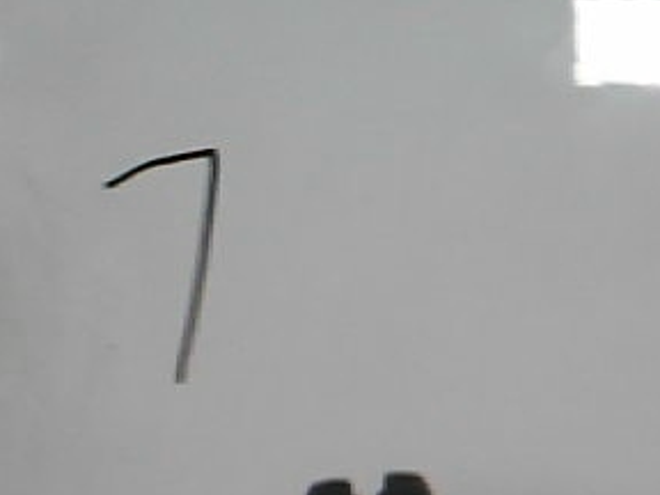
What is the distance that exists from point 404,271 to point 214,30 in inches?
4.92

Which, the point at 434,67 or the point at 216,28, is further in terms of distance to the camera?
the point at 216,28

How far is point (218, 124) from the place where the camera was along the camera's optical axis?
0.407m

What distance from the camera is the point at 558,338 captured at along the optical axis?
0.341m

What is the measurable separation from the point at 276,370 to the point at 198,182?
0.077 m

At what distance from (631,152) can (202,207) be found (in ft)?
0.486

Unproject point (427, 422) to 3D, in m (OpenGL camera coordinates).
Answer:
(0.030, -0.054, -0.346)

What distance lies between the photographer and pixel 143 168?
41.2 cm

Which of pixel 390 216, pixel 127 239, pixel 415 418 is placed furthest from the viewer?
pixel 127 239

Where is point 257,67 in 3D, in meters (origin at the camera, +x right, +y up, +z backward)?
(-0.026, 0.065, -0.409)

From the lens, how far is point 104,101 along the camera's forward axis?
0.428m

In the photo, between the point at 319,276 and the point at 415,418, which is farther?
the point at 319,276

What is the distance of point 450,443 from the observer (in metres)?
0.342

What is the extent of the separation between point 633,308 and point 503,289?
4.1 centimetres

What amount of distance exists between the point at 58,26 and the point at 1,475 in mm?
175

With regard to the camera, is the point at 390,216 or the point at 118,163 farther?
the point at 118,163

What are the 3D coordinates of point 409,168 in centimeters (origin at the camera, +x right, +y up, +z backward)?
(2.7, 2.7, -37.6)

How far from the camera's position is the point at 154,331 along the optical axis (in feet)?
1.274

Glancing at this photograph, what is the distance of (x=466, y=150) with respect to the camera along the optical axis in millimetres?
371

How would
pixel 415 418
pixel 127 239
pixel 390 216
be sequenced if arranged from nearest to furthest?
pixel 415 418 → pixel 390 216 → pixel 127 239

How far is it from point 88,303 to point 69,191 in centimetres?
4.6

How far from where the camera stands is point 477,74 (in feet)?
1.242

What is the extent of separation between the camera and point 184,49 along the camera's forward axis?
423 millimetres
